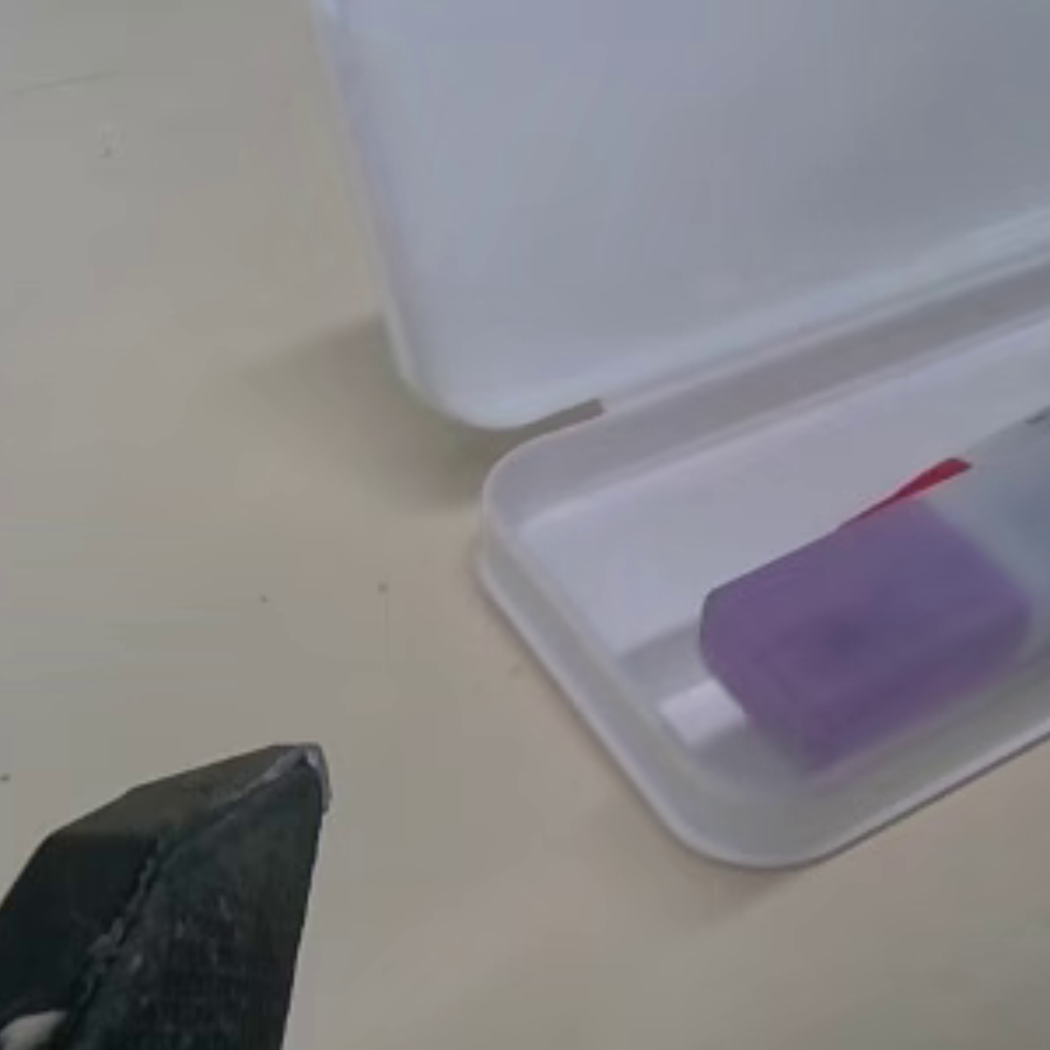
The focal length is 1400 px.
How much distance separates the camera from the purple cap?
About 19.4 cm.
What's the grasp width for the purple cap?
About 2.9 cm.
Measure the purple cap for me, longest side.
About 4.1 cm.
